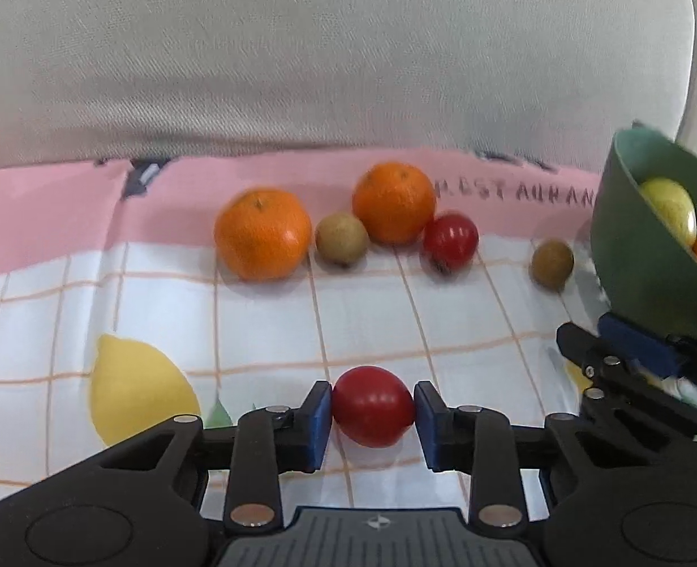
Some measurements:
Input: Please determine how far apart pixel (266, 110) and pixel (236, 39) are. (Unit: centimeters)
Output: 5.9 cm
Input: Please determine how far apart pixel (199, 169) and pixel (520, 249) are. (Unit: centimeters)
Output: 21.5 cm
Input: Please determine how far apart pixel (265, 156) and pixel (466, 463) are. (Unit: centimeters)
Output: 25.3 cm
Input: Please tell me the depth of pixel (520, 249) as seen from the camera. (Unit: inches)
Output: 9.8 in
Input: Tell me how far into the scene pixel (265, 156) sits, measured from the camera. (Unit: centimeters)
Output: 29.0 cm
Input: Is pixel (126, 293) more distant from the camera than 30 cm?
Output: no
